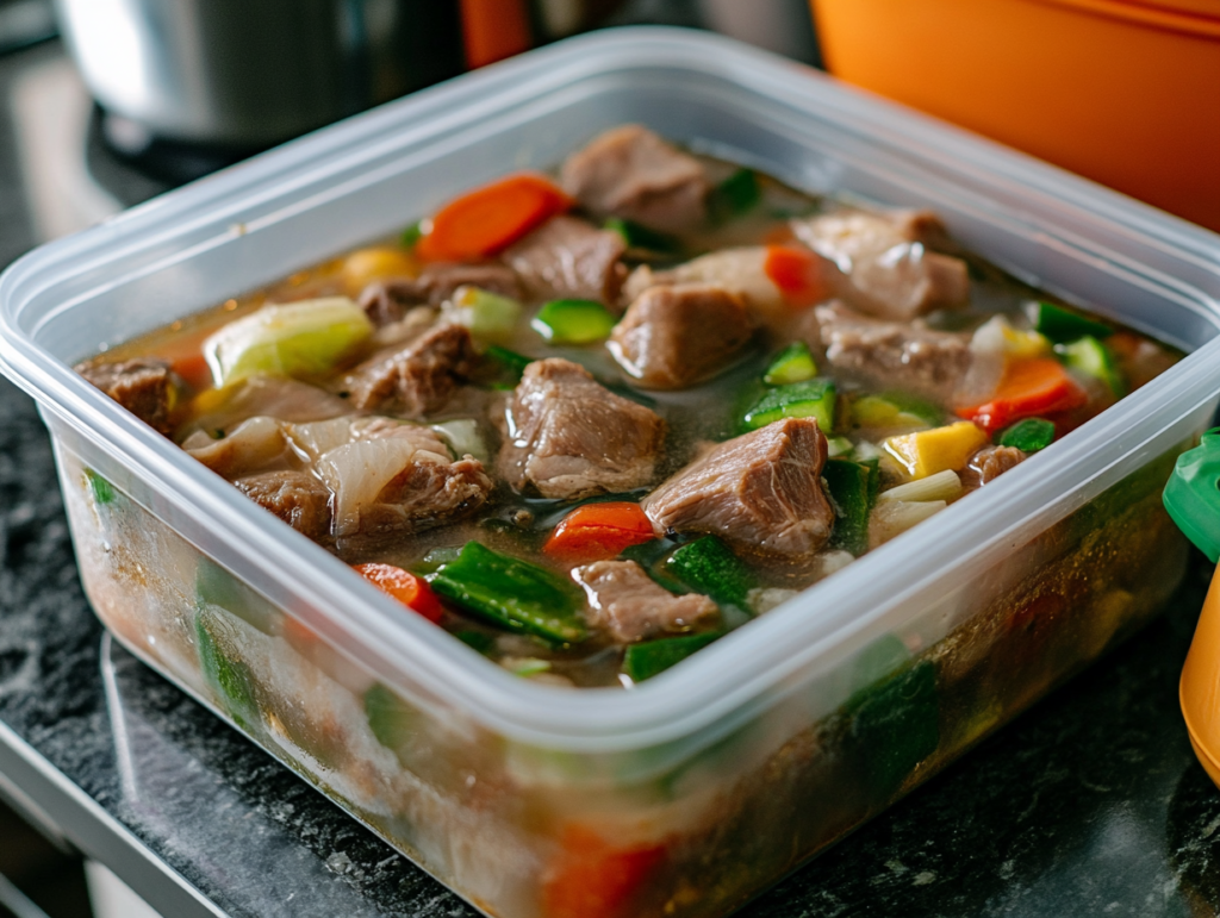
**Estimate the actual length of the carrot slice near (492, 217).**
Roughly 4 centimeters.

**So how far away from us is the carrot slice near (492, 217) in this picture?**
Roughly 61 centimeters.

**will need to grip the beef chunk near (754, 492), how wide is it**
Roughly 3 centimeters.

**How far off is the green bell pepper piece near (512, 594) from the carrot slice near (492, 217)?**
Roughly 17 centimeters.

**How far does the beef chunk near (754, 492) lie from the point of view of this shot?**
Roughly 48 centimeters.

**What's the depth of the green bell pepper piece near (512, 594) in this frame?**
Roughly 46 centimeters.

